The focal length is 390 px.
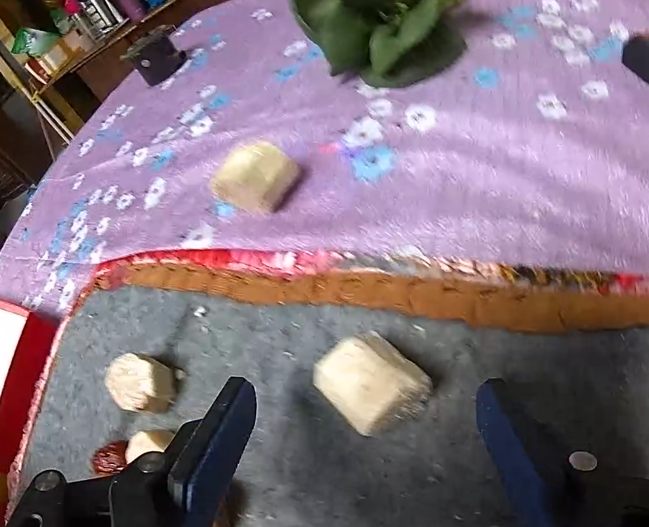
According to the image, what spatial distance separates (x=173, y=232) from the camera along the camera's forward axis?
0.768 feet

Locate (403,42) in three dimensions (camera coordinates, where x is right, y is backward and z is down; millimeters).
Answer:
(45, -208, -135)

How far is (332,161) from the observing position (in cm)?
21.3

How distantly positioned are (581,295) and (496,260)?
1.43 inches

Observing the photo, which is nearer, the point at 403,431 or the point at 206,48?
the point at 403,431

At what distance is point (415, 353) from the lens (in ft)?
0.443

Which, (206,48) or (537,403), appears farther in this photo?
(206,48)

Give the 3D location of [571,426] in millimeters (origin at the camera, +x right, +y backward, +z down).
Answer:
(80, -101, 53)

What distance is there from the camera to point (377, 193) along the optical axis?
0.615ft

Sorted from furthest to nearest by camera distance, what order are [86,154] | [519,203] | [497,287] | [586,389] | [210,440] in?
1. [86,154]
2. [519,203]
3. [497,287]
4. [586,389]
5. [210,440]

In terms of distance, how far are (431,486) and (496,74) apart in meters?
0.232

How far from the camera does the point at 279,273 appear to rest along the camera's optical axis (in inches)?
6.86

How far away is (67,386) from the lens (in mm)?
199

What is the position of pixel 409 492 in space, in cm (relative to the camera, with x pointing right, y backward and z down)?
(2.7, -11.2, 7.6)

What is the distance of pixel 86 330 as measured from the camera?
0.213 meters

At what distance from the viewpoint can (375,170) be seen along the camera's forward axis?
0.645 feet

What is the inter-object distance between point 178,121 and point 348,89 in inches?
6.88

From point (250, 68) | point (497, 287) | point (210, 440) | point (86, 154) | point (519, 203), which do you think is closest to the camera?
point (210, 440)

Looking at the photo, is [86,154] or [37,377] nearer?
[37,377]

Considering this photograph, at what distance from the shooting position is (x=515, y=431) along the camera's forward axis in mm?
77

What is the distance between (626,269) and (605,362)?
39 millimetres

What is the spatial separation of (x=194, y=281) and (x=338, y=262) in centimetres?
7.8
